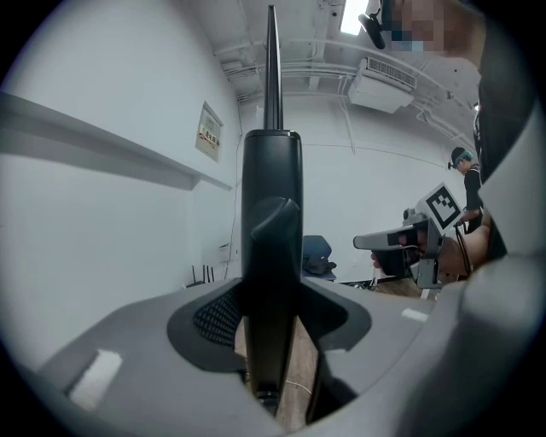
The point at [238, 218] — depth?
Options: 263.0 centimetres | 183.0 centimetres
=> 183.0 centimetres
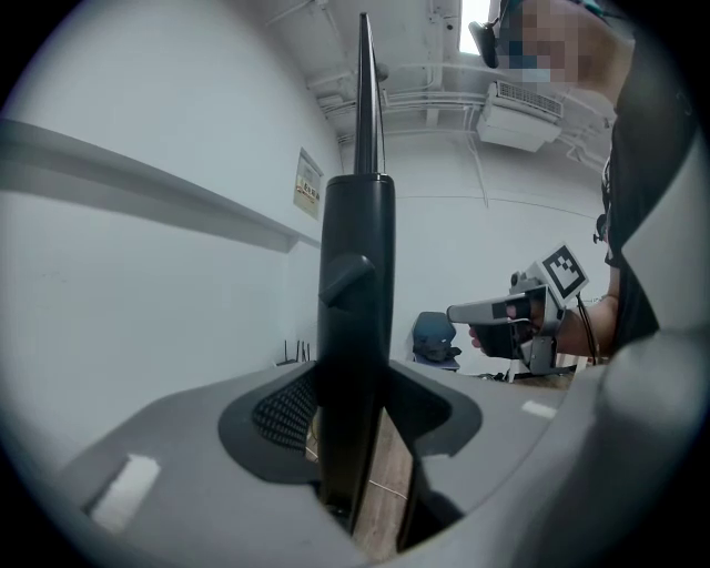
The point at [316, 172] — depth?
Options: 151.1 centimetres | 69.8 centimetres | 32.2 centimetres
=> 151.1 centimetres
